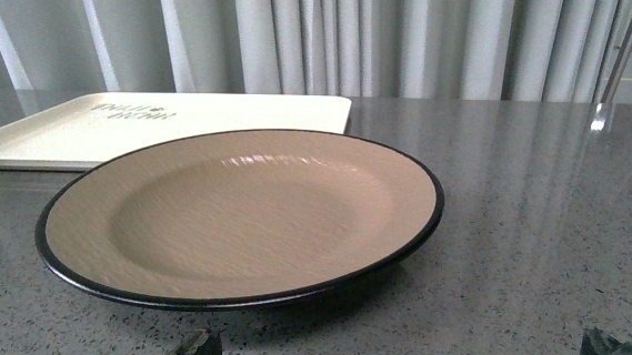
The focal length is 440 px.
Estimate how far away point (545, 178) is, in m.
0.41
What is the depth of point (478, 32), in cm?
63.8
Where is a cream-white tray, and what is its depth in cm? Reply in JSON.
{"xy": [167, 121], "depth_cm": 55.1}
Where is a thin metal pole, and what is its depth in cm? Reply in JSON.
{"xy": [630, 33], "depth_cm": 62.9}
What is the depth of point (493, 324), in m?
0.23
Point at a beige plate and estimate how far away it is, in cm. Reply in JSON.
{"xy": [240, 210], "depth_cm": 30.1}
